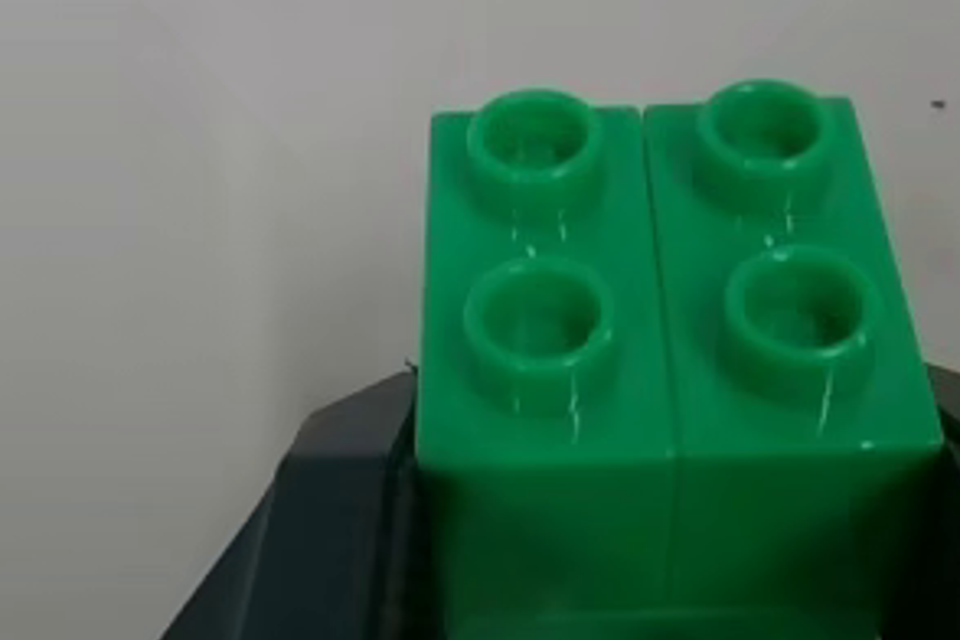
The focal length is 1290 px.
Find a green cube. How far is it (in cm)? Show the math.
Position in the image: (690, 400)
Opposite edges: (421, 414), (933, 391)
Apparent size = √((933 − 421)² + (414 − 391)²) = 513 px
Actual size ≈ 3.1 cm
Depth = focal length × actual size ÷ apparent size = 1290 × 3.1 ÷ 513 = 7.8 cm
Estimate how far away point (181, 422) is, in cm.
12.0
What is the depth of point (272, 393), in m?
0.12
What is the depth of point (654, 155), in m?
0.09
